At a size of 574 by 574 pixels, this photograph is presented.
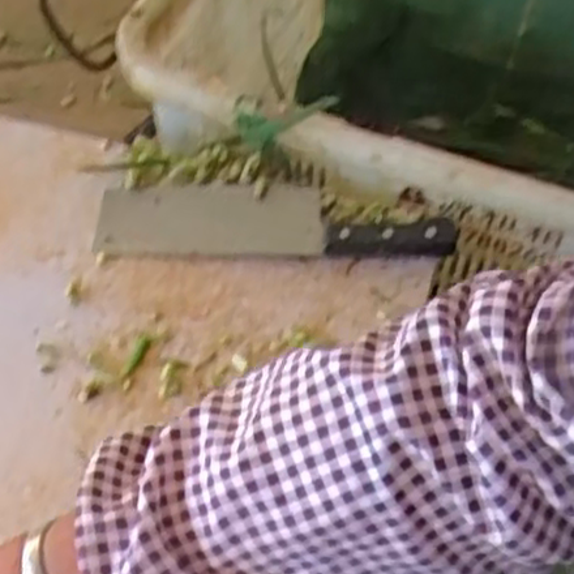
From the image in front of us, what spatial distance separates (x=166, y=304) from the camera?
0.671m

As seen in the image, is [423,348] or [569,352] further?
[423,348]

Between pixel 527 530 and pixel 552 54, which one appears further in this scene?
pixel 552 54

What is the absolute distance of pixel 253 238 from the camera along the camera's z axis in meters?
0.707

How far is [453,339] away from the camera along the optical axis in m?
0.364

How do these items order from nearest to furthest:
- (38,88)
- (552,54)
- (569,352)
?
(569,352), (552,54), (38,88)

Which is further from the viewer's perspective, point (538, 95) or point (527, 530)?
point (538, 95)

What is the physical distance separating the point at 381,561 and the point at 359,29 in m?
0.903

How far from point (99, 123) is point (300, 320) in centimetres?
66.4

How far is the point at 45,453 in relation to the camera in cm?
60.2

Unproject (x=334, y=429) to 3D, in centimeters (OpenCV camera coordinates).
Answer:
(1.9, 5.7, 36.9)

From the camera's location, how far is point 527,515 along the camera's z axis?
34.7 centimetres

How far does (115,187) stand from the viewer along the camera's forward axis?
0.723 metres

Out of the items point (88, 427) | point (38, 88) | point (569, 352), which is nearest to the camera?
point (569, 352)

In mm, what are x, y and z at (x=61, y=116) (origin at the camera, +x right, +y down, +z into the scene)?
(-291, -219, 1224)

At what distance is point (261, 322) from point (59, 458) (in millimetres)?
168

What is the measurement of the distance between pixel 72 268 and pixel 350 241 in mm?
206

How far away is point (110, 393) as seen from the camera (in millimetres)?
626

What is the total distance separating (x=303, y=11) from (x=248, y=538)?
2.841 feet

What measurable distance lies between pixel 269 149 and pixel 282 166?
0.023m

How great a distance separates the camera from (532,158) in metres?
1.103

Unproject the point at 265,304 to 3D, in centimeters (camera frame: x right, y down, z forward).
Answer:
(-1.5, 1.3, 67.4)

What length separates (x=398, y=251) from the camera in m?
0.705
